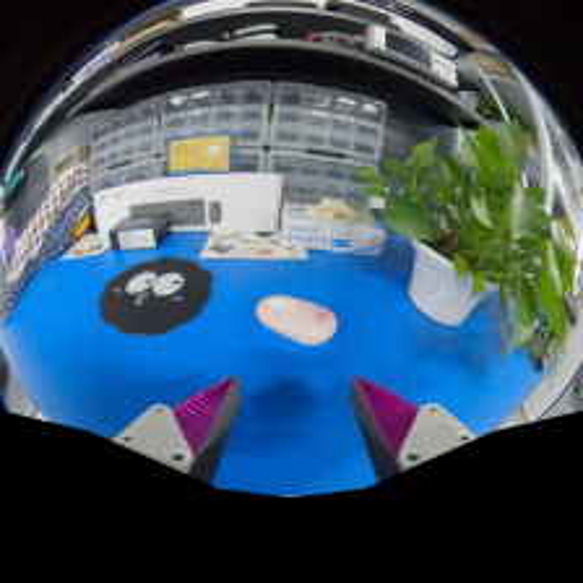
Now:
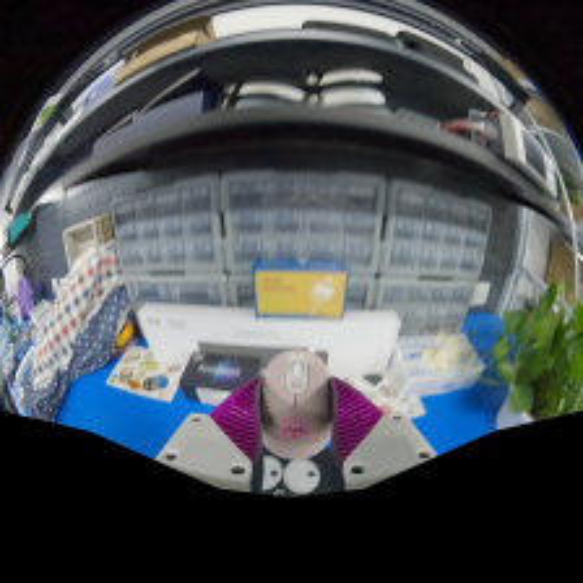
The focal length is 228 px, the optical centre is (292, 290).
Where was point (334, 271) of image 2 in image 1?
[222, 135]
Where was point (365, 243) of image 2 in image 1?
[254, 123]
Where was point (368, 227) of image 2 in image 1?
[257, 112]
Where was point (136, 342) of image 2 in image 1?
[90, 232]
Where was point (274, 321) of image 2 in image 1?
[180, 177]
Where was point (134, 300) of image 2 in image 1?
[94, 194]
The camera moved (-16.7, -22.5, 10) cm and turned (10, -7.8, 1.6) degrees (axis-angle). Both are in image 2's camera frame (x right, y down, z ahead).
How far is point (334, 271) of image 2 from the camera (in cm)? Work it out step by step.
In image 1: (222, 135)
Lens distortion: too large to triangulate
Estimated depth ≈ 35.4 cm
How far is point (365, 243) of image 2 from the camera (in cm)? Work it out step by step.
In image 1: (254, 123)
Lens distortion: too large to triangulate
Estimated depth ≈ 39.3 cm
